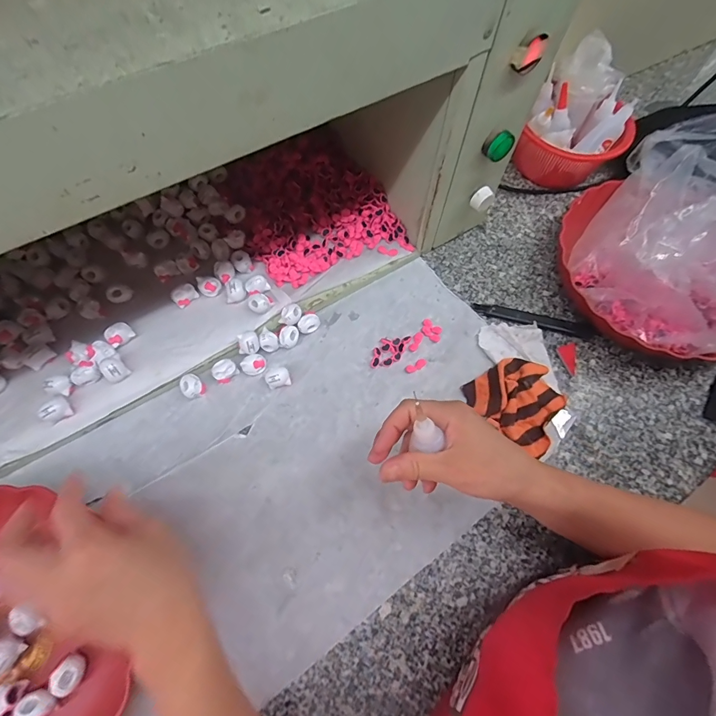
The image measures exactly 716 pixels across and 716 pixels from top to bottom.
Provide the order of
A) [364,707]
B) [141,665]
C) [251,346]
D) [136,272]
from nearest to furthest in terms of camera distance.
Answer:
[141,665]
[364,707]
[251,346]
[136,272]

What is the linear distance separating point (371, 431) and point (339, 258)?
207 millimetres

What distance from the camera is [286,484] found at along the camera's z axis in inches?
14.97

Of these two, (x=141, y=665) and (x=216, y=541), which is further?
(x=216, y=541)

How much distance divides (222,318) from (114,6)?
0.274 m

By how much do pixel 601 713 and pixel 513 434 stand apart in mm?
245

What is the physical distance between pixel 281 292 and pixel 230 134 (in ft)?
0.724

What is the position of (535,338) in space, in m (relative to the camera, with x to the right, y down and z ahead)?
(0.207, -0.023, 0.453)

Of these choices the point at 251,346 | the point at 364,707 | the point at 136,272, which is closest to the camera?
the point at 364,707

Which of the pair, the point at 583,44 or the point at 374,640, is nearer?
the point at 374,640

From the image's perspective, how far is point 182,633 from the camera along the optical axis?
0.821 ft

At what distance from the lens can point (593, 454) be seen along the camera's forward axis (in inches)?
15.99

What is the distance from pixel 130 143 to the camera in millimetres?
203

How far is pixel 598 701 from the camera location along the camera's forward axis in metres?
0.179

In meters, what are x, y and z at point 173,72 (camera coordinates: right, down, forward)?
(-0.089, -0.138, 0.188)

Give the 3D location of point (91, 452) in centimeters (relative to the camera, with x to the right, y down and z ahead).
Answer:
(-26.5, 9.4, 38.7)

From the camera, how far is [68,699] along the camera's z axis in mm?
311

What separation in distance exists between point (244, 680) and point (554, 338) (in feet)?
1.501

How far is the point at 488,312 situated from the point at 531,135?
24.1 cm

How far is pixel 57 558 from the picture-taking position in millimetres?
240

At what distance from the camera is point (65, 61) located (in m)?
0.181

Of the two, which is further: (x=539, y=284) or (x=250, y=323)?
(x=539, y=284)

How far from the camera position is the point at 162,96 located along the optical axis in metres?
0.193
